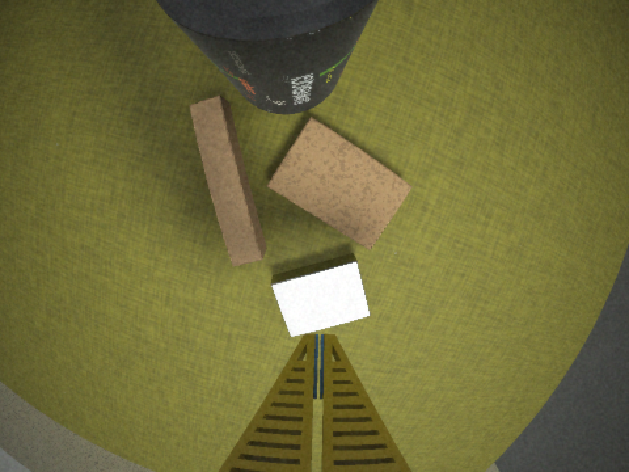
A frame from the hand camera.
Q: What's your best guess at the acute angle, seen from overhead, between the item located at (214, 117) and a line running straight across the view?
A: 77 deg
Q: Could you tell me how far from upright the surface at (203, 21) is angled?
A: 45 deg
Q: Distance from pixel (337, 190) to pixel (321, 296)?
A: 6.6cm
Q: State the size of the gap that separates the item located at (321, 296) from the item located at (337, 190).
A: 0.9cm
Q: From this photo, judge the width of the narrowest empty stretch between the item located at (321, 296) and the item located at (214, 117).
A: 1.9cm
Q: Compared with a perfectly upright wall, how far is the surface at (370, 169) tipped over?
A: 90 deg
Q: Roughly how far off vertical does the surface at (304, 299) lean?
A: 90 deg
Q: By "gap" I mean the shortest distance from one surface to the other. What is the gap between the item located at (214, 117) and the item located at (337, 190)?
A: 1.2cm
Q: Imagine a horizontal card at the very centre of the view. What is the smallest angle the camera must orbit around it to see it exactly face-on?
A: 14 deg
